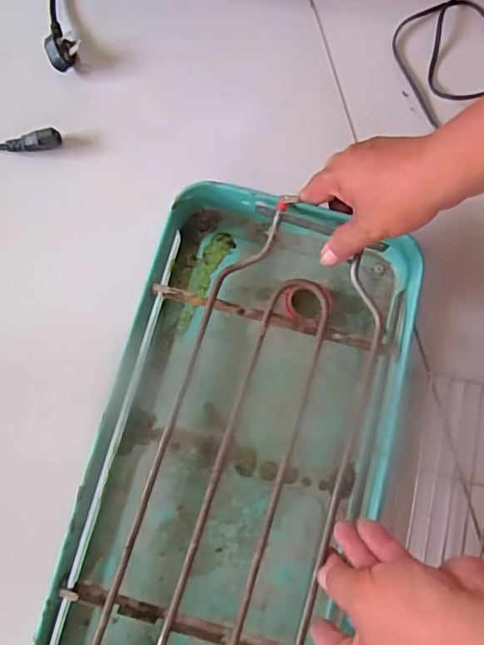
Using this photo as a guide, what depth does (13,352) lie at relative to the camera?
571 mm

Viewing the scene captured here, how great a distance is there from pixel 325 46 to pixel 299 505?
0.462m

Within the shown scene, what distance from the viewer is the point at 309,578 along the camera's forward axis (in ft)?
1.525

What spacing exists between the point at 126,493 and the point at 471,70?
536mm

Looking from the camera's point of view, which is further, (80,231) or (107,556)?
(80,231)

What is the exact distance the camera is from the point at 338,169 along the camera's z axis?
0.404 meters

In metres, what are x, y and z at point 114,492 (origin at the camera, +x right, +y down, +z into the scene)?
(-0.110, 0.144, 0.478)

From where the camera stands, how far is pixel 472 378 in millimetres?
515

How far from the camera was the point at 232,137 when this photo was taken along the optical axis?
57.3cm

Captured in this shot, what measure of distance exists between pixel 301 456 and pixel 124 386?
0.539ft

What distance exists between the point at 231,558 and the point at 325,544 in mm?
91

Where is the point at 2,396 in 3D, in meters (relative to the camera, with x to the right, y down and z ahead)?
(-0.246, 0.074, 0.566)

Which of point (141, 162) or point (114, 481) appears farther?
point (141, 162)

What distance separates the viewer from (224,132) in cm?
57.3

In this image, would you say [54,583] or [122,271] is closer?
[54,583]

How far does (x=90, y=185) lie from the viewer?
55.2cm

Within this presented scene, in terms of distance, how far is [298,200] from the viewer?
460mm

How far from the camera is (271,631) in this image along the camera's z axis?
0.463 metres

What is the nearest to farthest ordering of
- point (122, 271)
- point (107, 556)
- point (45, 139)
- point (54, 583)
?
point (54, 583) → point (107, 556) → point (45, 139) → point (122, 271)

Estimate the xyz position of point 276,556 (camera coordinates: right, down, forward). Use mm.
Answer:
(28, 192, 469)

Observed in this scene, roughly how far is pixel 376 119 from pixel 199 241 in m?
0.229

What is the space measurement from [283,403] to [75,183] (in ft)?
0.995

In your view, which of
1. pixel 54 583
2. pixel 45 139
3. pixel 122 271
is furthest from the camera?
pixel 122 271
